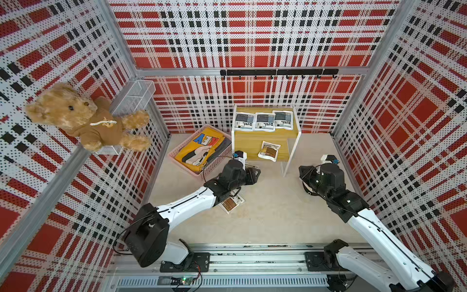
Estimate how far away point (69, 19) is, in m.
0.589
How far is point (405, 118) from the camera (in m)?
0.740
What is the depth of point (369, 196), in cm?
95.6
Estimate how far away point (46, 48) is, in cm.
51.8
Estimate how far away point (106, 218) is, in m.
0.731
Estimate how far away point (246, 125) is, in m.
0.796
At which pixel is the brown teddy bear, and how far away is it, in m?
(61, 104), 0.491 m
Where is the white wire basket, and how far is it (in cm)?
(137, 94), 90.0 cm
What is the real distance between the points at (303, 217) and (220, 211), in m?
0.411
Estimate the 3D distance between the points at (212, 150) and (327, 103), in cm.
76.5
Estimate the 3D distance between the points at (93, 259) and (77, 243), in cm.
11.1
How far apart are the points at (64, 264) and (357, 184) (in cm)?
133.4
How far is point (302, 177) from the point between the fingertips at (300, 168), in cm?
11.6
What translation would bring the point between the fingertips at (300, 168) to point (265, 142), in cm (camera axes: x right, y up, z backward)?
-12.6, 12.0, -19.3
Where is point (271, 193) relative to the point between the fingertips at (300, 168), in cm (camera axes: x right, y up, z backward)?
-9.8, -15.4, -19.5
